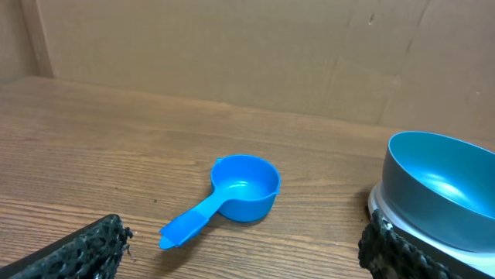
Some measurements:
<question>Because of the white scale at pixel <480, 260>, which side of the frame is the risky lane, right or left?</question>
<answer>right</answer>
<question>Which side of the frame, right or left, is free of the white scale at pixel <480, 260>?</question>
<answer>left</answer>
